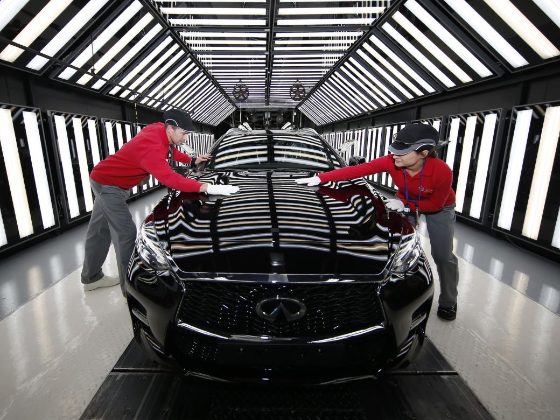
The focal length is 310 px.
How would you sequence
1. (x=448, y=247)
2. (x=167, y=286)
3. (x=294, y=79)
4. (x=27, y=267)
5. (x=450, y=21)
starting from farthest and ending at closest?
(x=294, y=79), (x=450, y=21), (x=27, y=267), (x=448, y=247), (x=167, y=286)

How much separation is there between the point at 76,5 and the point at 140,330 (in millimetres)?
4097

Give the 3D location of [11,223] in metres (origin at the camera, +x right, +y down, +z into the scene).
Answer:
(-2.98, 0.15, 3.38)

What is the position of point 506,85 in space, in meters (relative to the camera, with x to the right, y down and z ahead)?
(3.13, -1.72, 4.26)

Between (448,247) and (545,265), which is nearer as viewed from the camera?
(448,247)

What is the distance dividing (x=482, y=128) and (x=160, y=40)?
557 centimetres

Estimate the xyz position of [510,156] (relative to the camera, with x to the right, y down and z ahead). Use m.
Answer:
(3.01, -0.70, 4.04)

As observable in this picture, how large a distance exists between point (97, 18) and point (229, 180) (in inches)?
138

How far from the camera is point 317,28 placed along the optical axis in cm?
526

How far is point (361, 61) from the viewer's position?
23.1 feet

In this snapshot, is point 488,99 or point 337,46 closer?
point 488,99

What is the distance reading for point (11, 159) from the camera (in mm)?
3434

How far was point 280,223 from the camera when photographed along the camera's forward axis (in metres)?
1.44

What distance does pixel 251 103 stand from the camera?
16334 mm

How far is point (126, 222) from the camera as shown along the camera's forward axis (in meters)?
2.28

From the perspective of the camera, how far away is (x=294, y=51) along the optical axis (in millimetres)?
7123

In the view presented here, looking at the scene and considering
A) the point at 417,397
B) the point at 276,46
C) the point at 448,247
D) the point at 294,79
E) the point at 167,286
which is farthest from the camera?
the point at 294,79

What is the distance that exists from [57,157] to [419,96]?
259 inches

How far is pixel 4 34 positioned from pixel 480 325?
5.02 m

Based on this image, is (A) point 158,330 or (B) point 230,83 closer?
(A) point 158,330

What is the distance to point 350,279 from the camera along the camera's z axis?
117 cm

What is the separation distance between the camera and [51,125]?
4129 millimetres

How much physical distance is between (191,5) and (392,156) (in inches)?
197
